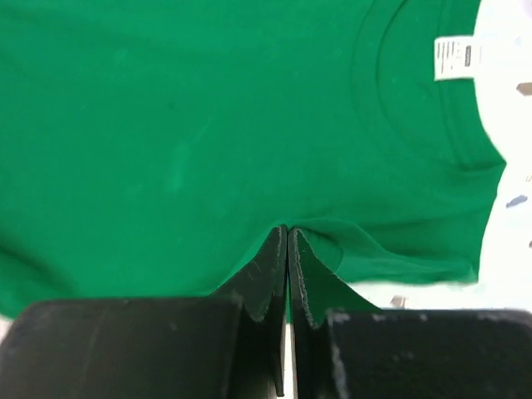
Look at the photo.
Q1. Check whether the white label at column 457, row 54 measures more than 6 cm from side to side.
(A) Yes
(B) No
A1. (B)

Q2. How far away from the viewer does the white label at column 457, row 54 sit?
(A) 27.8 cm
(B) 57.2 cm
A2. (A)

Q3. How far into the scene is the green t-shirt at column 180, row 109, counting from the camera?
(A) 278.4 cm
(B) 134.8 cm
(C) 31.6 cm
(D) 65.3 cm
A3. (C)

